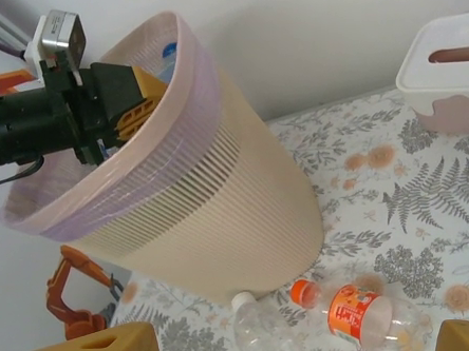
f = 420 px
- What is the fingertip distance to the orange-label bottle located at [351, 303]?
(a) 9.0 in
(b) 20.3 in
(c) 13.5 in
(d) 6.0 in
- c
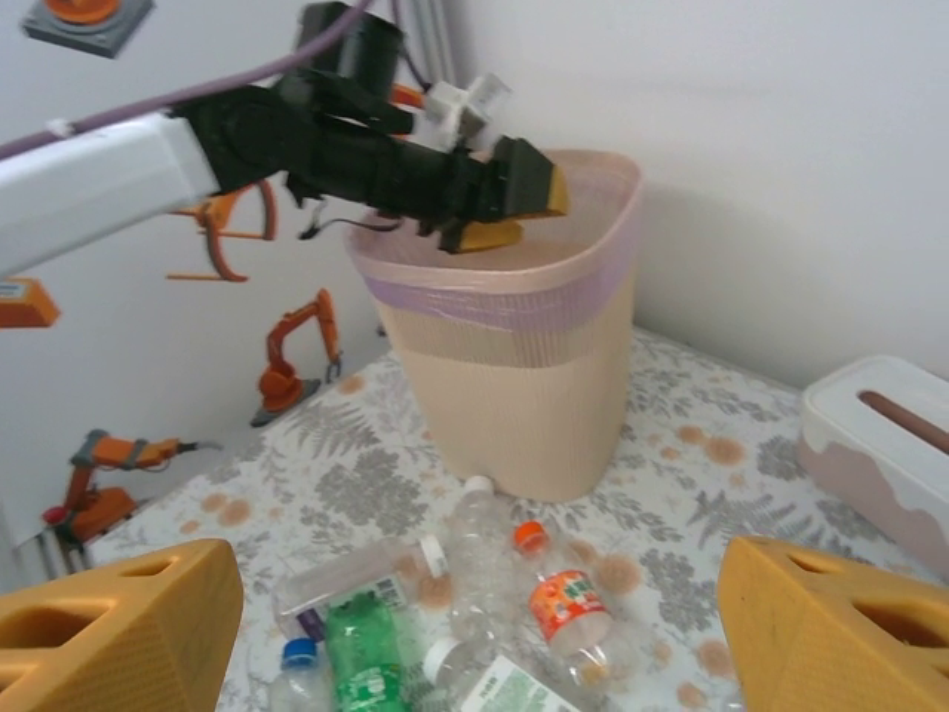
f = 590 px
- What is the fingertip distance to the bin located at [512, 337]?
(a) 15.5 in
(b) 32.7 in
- a
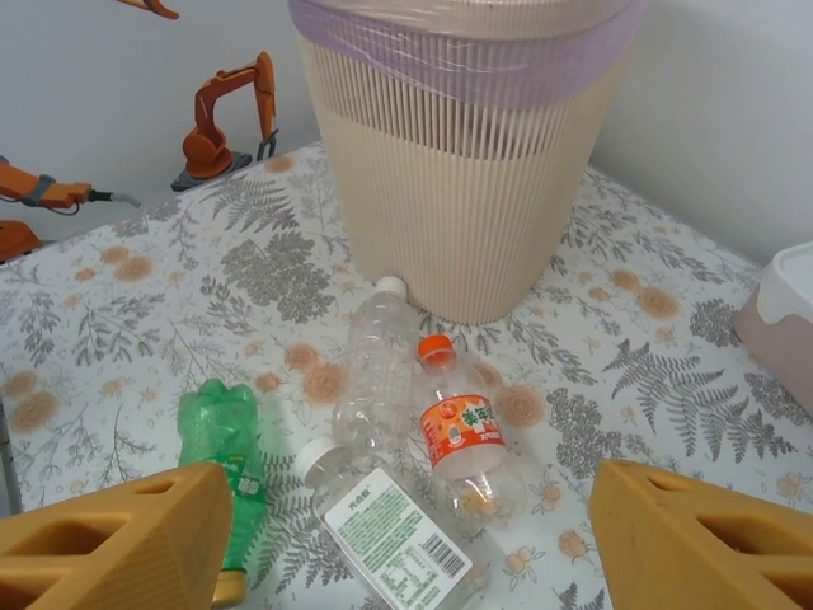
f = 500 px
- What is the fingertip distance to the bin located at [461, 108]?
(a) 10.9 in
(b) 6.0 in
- a
